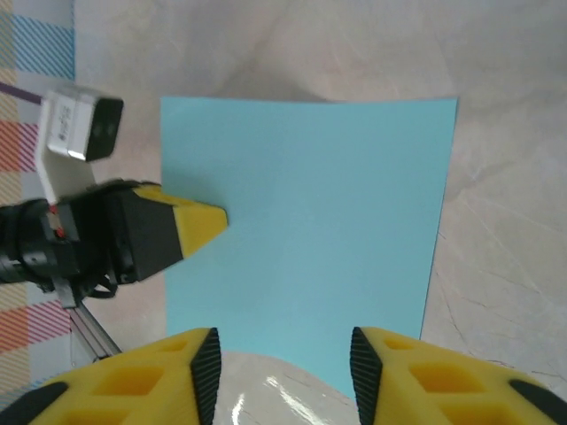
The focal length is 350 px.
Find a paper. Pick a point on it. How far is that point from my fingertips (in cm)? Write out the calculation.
Where the fingertips would meet: at (284, 345), depth ≈ 9.3 cm
Paper: at (330, 189), depth ≈ 22.8 cm
Forward = object depth - fingertip depth = 22.8 - 9.3 = 13.5 cm
Right of the fingertips ≈ 3.2 cm
Down from the fingertips ≈ -5.1 cm
Distance = sqrt(forward^2 + right^2 + down^2) = sqrt(13.5^2 + 3.2^2 + (-5.1)^2) = 14.8 cm
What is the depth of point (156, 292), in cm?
42.9
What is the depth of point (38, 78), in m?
0.615
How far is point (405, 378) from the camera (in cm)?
6.3
